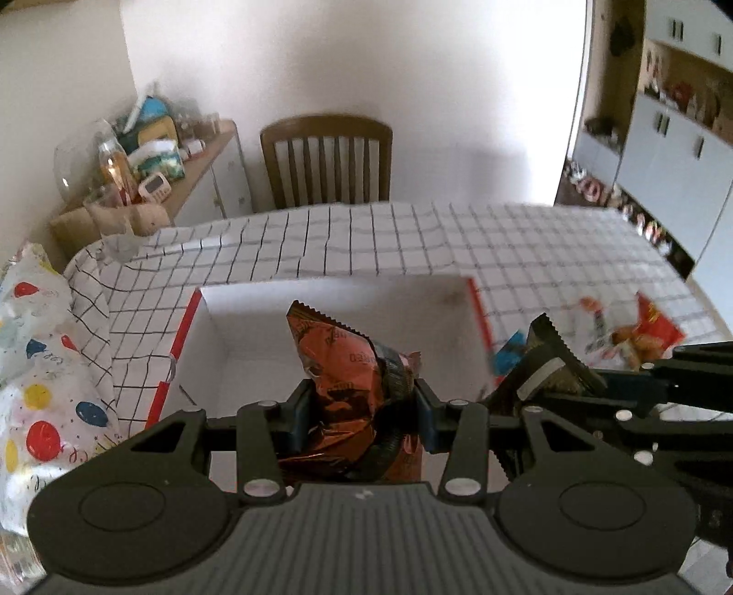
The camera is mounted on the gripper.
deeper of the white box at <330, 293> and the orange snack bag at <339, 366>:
the white box
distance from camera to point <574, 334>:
38.8 centimetres
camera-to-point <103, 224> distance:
49.5 centimetres
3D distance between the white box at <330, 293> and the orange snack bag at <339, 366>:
20.8 centimetres
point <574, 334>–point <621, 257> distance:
26.1 centimetres
